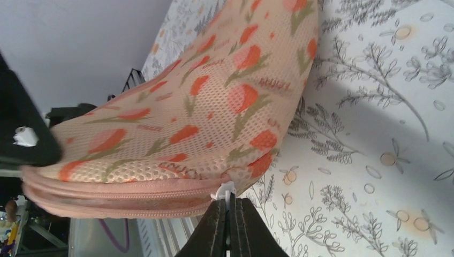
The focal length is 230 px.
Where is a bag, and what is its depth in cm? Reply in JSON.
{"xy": [184, 135], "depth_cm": 15.7}
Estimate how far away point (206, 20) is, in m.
0.385
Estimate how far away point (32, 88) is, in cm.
56.7
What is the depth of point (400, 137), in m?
0.146
